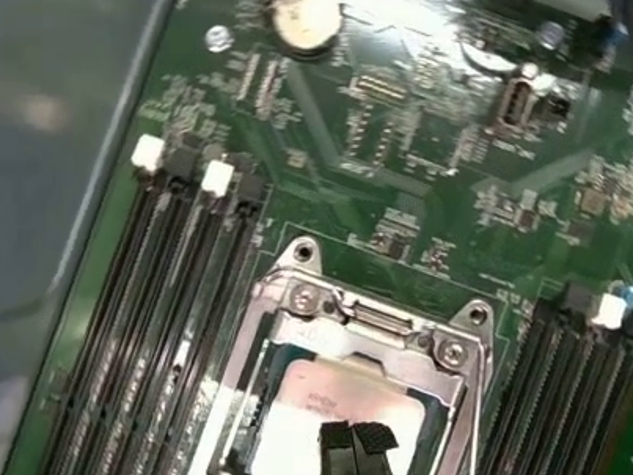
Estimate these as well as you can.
A string stretched from the point at [594, 439] to the point at [129, 466] would measure 14.0cm.
In this image, the depth of the point at [368, 216] is roughly 18.9cm.
The estimated distance from the point at [385, 90] to the point at [525, 381] is 9.7cm.
